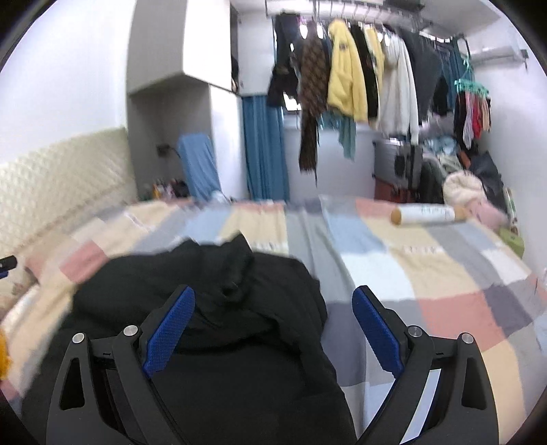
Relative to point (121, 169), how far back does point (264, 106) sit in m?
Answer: by 0.87 meters
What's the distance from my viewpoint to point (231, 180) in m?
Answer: Depth: 1.71 meters.
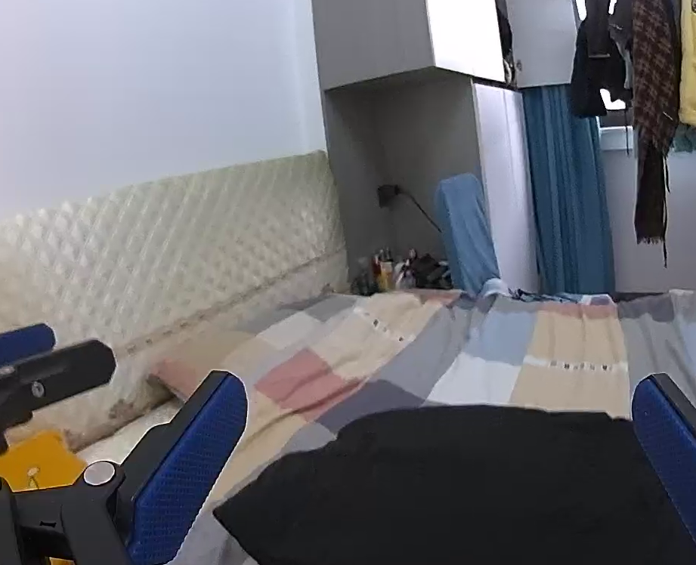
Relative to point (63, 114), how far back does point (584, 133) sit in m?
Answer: by 1.13 meters
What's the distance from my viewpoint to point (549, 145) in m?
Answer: Depth: 2.17 meters.
